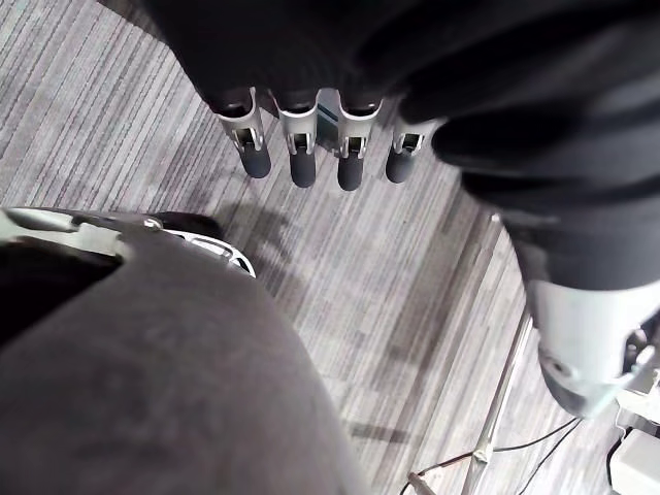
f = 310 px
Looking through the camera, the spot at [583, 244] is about 2.9 inches away.
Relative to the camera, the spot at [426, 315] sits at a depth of 32.3 inches.
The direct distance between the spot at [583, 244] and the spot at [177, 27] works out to 3.9 inches.
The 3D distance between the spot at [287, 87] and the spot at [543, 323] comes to 4.2 inches.
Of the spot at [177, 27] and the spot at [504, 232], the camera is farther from the spot at [504, 232].
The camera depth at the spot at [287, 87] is 3.0 inches.
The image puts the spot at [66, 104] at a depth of 19.0 inches.
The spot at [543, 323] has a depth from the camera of 4.1 inches.
